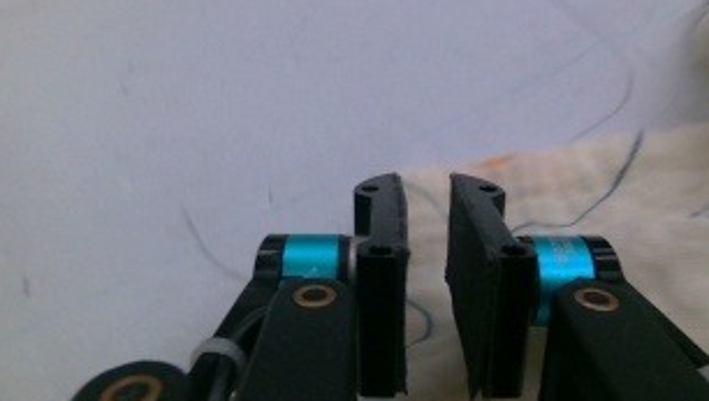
- Could you tell me how far apart the point at [668, 79] and the point at [225, 293] really are?
A: 7.9 cm
B: 2.3 cm
C: 4.3 cm
D: 14.7 cm
- D
- Tell me which of the point at [98, 209] and the point at [307, 265] is more distant from the lens.
A: the point at [98, 209]
B: the point at [307, 265]
- A
- camera-to-point at [668, 79] minus camera-to-point at [42, 283]?
A: 3.7 cm
B: 2.1 cm
- B
- depth check: the point at [225, 293] vs the point at [371, 126], which is farther
A: the point at [225, 293]
B: the point at [371, 126]
- B
- Let me know the depth of the point at [68, 249].
A: 37.5 cm
B: 13.7 cm
C: 22.7 cm
- B
